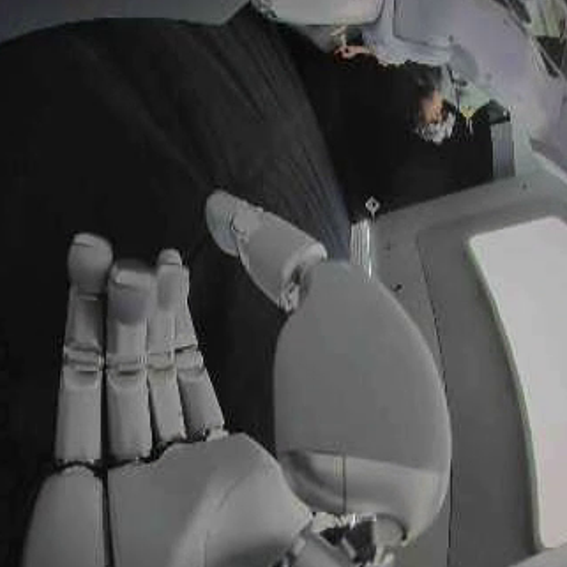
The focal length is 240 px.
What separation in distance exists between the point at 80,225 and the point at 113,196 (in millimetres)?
103

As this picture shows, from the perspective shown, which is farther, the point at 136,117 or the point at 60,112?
the point at 136,117

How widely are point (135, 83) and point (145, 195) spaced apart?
0.278 metres

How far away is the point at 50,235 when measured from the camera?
0.306 meters

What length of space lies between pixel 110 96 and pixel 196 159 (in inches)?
12.41

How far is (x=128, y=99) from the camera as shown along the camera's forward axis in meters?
0.473

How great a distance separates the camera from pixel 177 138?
2.069ft

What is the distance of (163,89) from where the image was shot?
0.583 metres

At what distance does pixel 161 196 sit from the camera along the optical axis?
0.569 meters

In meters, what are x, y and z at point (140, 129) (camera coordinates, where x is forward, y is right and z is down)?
(0.511, -0.361, -0.339)

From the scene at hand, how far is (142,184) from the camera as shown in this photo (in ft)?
1.691

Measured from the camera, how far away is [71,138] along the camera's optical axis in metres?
0.342

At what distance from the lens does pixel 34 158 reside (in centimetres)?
27.1

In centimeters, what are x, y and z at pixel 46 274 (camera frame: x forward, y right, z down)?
(29.6, -43.0, -2.0)

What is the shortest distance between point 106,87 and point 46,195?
289 mm

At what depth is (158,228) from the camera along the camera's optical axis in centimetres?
55.6

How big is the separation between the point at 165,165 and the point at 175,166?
1.55 inches

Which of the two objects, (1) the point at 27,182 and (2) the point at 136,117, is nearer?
(1) the point at 27,182

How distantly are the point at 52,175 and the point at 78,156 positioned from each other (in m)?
0.074

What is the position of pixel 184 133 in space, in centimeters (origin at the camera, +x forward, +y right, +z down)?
(65.6, -29.3, -38.6)
